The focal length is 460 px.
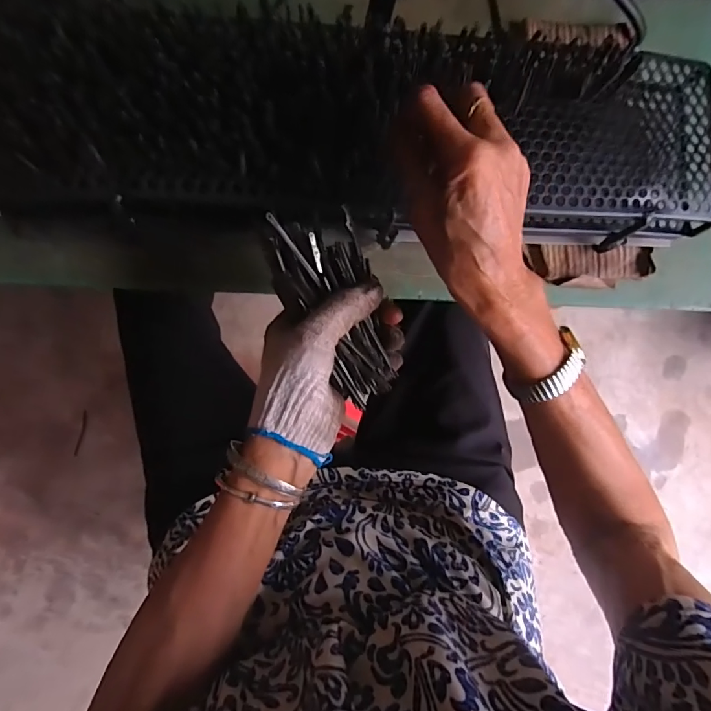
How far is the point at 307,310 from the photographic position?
12.33 inches

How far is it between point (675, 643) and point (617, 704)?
0.063 metres

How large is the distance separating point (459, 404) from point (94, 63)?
43.0cm

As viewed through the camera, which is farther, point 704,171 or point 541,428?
point 704,171

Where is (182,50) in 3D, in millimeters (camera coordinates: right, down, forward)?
(-116, -204, 330)

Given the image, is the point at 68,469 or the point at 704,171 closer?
the point at 704,171

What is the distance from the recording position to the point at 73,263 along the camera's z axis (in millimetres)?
421

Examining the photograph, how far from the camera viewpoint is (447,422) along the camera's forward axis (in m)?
0.519

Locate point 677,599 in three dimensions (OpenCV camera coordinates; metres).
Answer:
(0.185, 0.141, 0.250)

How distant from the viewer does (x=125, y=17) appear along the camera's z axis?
0.328m

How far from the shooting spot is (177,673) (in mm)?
277

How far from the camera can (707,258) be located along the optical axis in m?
0.496

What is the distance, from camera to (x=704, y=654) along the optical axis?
0.710 feet

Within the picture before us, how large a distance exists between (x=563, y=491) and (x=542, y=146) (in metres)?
0.280

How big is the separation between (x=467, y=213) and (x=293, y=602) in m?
0.302

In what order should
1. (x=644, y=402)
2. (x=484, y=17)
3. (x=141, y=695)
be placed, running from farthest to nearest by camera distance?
(x=644, y=402) > (x=484, y=17) > (x=141, y=695)

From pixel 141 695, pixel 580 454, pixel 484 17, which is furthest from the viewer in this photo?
pixel 484 17

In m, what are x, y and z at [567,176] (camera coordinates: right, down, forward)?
(0.177, -0.146, 0.390)

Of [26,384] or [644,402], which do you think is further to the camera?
[644,402]

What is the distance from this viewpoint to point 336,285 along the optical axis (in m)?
0.322

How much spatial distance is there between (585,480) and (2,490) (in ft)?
3.540

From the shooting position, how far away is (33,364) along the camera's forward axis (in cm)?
91.8

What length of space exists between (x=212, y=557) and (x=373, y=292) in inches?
7.91
